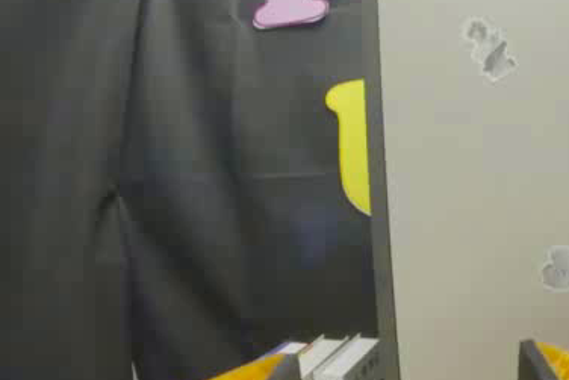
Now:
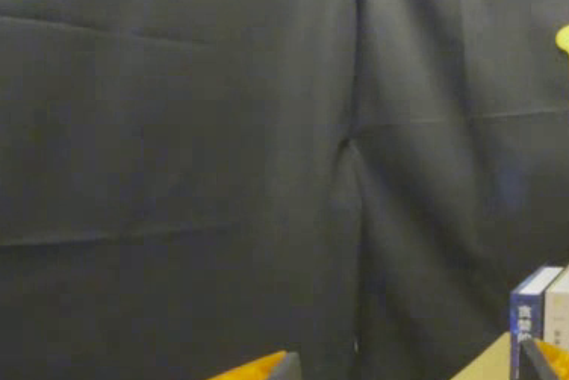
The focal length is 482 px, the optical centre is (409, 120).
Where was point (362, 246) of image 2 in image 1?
[133, 303]
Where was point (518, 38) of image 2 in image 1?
[289, 95]
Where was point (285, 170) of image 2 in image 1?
[45, 223]
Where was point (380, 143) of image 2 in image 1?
[146, 196]
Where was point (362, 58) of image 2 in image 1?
[133, 105]
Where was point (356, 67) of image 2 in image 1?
[127, 115]
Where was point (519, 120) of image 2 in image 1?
[283, 180]
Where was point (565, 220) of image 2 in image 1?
[327, 290]
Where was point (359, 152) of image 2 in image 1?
[125, 206]
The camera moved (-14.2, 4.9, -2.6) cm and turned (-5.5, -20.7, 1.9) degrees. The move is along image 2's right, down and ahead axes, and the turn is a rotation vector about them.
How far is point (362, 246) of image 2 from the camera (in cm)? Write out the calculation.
Same point in image 1: (133, 303)
Lens distortion: too large to triangulate
Estimated depth ≈ 118.0 cm
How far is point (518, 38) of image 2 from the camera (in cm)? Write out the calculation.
Same point in image 1: (289, 95)
Lens distortion: too large to triangulate
Estimated depth ≈ 107.1 cm
